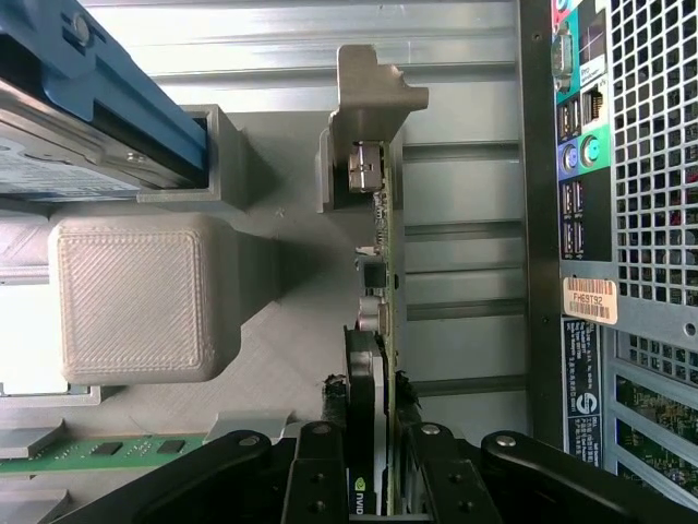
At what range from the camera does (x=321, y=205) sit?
20.8 cm

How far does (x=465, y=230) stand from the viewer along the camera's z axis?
21.7cm

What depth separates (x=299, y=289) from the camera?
21.1 centimetres

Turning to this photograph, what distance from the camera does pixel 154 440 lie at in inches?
8.05

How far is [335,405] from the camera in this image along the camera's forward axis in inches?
5.09

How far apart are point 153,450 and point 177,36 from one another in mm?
199

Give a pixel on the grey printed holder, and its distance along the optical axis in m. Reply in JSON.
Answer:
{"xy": [147, 300], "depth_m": 0.069}

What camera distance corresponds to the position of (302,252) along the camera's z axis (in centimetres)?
21.1

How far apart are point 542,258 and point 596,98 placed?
71 mm

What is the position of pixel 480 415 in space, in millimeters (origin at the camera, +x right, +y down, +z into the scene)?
(68, 76, 220)

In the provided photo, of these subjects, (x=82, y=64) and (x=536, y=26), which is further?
(x=536, y=26)

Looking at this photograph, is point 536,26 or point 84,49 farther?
point 536,26

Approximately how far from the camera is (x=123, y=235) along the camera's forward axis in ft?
0.23

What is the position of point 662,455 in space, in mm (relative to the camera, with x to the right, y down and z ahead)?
(125, 75, 169)

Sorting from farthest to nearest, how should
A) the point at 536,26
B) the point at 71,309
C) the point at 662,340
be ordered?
the point at 536,26 > the point at 662,340 > the point at 71,309

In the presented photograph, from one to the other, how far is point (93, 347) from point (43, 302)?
155 mm

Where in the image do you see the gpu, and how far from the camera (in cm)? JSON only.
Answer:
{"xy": [385, 273], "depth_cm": 14.2}

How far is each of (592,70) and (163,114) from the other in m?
0.16

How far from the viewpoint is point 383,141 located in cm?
13.8
